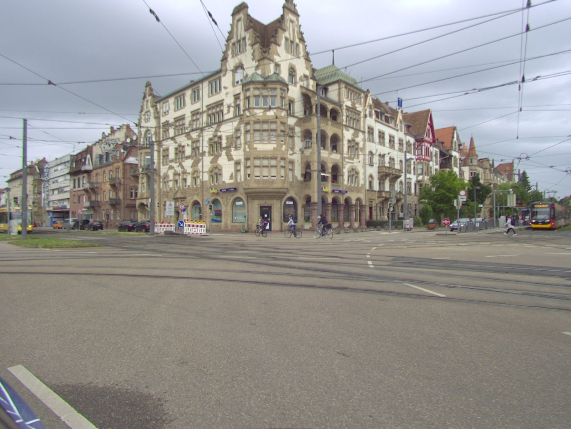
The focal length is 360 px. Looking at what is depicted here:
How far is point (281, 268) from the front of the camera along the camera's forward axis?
10.8m

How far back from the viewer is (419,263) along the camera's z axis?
1188cm

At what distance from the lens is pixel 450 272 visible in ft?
30.9

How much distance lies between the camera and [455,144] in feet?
258

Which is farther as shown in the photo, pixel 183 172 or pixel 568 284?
pixel 183 172

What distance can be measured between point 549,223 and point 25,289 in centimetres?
5019

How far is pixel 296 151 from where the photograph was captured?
131 ft

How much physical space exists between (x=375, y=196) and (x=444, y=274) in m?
44.7

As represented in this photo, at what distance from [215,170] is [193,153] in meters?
5.39

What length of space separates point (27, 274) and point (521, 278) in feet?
41.8

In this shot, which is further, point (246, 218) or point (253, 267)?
point (246, 218)

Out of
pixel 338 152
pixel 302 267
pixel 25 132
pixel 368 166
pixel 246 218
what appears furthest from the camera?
pixel 368 166

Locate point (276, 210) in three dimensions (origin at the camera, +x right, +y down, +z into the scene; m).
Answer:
(-0.91, -0.41, 37.50)

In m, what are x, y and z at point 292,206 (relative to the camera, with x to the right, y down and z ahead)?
(0.86, -0.92, 41.19)

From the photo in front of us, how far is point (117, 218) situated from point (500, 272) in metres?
63.2

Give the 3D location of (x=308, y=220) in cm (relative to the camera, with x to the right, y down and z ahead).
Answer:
(276, 71, 4257)

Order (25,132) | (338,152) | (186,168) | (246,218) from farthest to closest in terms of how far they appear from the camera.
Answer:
(186,168), (338,152), (246,218), (25,132)

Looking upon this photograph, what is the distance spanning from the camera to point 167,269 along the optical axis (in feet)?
35.4

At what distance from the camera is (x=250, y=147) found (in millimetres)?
36448

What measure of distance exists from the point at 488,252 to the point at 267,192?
2419cm

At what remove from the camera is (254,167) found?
36.5 m

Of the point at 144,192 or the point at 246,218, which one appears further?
the point at 144,192

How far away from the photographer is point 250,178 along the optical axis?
119 feet
